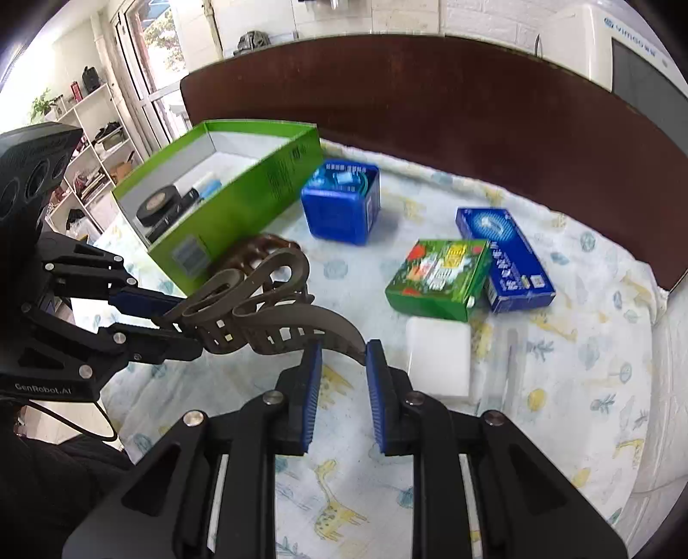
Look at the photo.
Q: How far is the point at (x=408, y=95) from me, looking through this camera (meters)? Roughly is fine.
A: 0.20 m.
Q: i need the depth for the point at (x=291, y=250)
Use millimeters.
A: 134 mm.
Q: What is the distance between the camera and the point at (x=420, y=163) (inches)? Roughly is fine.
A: 10 in.
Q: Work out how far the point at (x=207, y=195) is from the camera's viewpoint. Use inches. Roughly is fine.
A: 11 in.
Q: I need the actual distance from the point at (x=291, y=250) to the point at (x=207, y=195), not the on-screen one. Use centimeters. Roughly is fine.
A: 22 cm.
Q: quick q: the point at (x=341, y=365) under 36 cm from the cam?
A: Yes.
